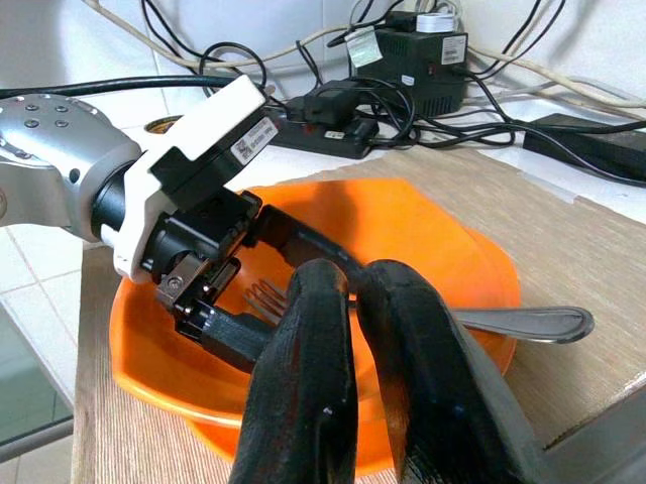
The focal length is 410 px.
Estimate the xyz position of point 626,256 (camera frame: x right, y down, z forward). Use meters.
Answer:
(0.227, 0.014, 0.296)

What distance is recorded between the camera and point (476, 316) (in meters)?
0.159

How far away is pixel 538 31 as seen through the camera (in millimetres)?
493

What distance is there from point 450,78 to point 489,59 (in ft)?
0.186

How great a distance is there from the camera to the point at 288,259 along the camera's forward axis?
0.747 feet

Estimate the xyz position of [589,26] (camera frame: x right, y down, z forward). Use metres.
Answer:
(0.297, -0.231, 0.439)

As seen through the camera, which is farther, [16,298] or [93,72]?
[16,298]

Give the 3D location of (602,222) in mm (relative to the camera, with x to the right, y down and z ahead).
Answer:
(238, -13, 336)

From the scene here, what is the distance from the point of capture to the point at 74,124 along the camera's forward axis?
197 millimetres

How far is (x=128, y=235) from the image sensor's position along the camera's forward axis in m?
0.179

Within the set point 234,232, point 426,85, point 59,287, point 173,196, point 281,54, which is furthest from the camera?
point 59,287

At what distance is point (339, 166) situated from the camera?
0.474m

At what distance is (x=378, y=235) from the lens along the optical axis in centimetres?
27.5

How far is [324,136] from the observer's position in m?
0.498

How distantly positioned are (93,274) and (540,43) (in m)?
0.555

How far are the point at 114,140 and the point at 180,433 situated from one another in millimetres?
147

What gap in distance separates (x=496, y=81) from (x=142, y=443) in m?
0.583

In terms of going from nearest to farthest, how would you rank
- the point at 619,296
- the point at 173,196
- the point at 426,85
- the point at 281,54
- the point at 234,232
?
the point at 173,196
the point at 234,232
the point at 619,296
the point at 426,85
the point at 281,54

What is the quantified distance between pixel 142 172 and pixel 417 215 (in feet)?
0.549

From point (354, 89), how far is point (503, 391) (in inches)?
18.73

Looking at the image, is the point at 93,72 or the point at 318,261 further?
the point at 93,72

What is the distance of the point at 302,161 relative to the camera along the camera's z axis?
49.2cm

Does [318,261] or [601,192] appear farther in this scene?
[601,192]
